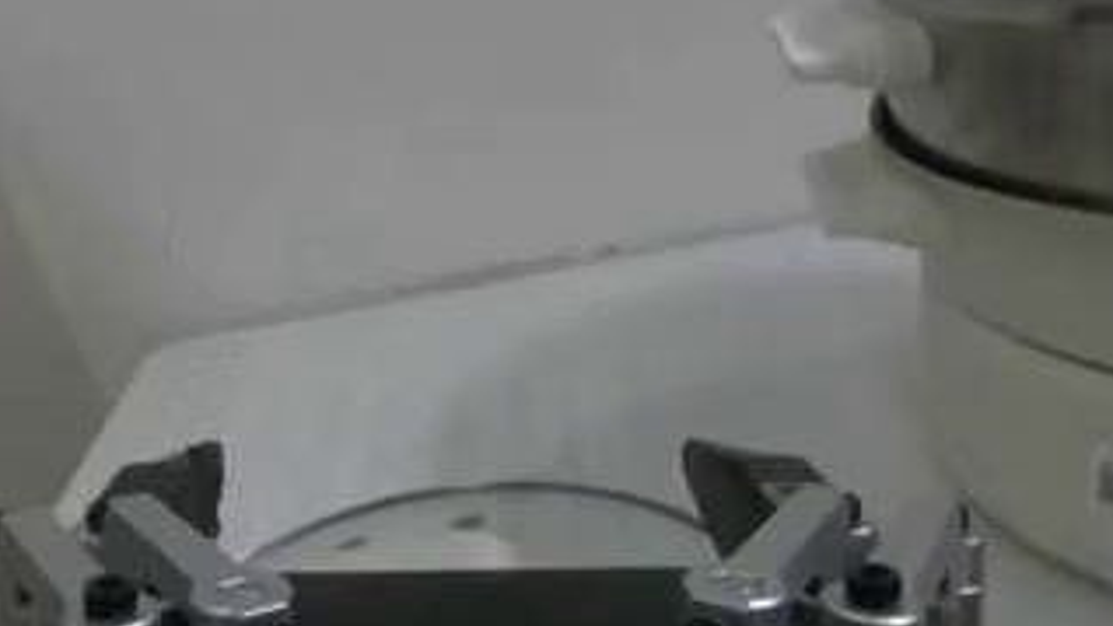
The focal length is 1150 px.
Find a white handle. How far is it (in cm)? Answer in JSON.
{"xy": [848, 40], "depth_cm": 39.4}
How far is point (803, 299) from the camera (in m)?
0.65
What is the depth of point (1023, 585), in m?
0.40
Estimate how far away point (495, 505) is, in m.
0.52
